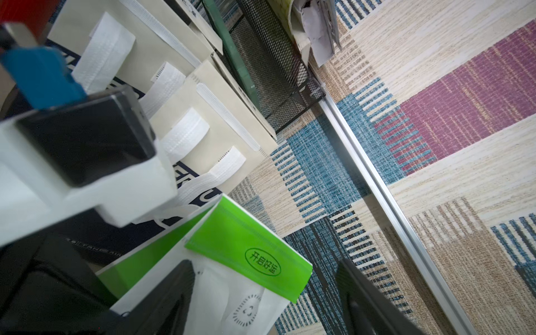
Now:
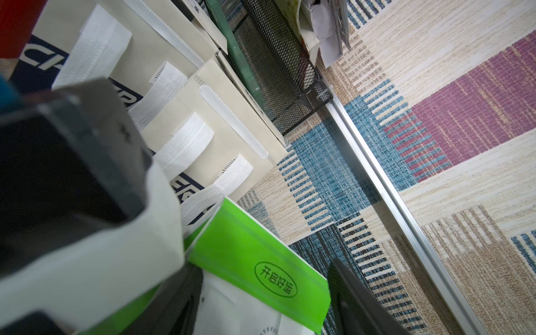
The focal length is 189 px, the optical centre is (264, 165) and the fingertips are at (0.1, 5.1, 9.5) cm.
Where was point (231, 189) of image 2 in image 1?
[225, 177]
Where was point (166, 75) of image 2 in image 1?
[166, 74]
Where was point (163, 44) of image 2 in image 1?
[163, 46]
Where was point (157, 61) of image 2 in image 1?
[158, 62]
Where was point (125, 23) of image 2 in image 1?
[129, 28]
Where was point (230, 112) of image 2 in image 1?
[224, 108]
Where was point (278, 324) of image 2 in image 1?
[261, 294]
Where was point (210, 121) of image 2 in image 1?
[206, 116]
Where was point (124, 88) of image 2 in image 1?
[129, 86]
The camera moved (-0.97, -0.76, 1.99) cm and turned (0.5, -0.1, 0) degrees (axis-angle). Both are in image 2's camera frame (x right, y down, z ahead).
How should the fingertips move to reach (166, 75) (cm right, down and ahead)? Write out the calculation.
Match in image 1: (166, 74)
Lens distortion: small
With the camera's turn undone = (166, 74) rotated by (-0.5, 0.1, 0) degrees = (167, 76)
Parallax in x = 167 - 166 = 1 px, too small to triangulate
Depth by eye ≈ 18.8 cm
Right of the camera ≈ -9.8 cm
Down from the camera ≈ -8.4 cm
From the fingertips = (right, down, depth) - fingertips = (-9.8, -8.4, 18.8) - (0.1, 5.1, 9.5) = (-9.9, -13.5, 9.3) cm
Between the fingers? no
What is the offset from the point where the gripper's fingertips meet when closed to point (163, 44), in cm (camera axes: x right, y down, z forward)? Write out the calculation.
Match in image 1: (163, 46)
Lens distortion: small
With the camera's turn undone = (163, 46) rotated by (-0.5, 0.1, 0) degrees = (164, 48)
Parallax in y = 48 - 44 = 4 px, too small to triangulate
Depth by eye ≈ 17.4 cm
Right of the camera ≈ -9.4 cm
Down from the camera ≈ -10.5 cm
From the fingertips = (right, down, depth) - fingertips = (-9.4, -10.5, 17.4) - (0.1, 5.1, 9.5) = (-9.5, -15.6, 7.9) cm
Between the fingers? no
